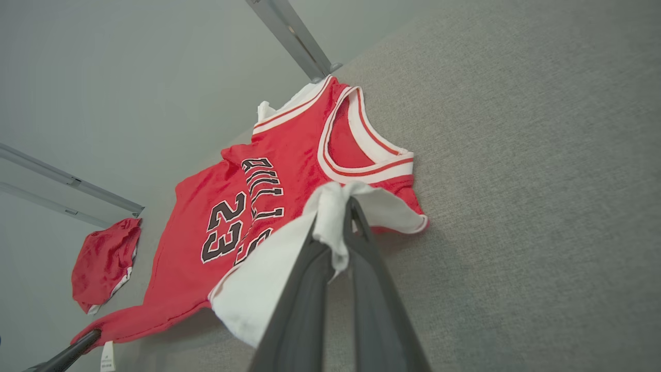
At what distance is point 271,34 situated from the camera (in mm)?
635

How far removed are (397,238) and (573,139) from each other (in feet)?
0.45

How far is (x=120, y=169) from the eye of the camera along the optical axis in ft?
3.09

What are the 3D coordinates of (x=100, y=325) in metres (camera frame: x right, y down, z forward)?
(-0.289, 0.176, 0.307)

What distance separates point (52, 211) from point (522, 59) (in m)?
1.35

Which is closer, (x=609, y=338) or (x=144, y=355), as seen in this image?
(x=609, y=338)

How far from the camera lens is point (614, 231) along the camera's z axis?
134 millimetres

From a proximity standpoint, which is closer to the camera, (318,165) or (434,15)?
(318,165)

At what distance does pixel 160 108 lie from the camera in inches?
30.09

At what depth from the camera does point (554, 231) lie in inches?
5.88

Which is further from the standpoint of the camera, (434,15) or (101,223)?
(101,223)

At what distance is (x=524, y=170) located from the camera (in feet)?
0.57

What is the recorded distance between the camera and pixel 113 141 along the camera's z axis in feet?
2.76

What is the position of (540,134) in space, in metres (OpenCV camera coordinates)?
(0.150, -0.037, 0.178)

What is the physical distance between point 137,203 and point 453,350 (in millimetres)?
1323

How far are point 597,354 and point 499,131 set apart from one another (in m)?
0.15

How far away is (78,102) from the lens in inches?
28.51

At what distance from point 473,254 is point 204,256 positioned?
308 millimetres

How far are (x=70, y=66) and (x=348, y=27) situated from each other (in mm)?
747

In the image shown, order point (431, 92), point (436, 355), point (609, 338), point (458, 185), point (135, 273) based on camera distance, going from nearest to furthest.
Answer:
point (609, 338) → point (436, 355) → point (458, 185) → point (431, 92) → point (135, 273)

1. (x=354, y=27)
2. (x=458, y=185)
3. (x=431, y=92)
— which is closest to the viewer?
(x=458, y=185)

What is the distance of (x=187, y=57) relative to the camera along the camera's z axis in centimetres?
65.8

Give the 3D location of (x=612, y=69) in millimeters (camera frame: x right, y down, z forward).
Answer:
(203, -84, 171)
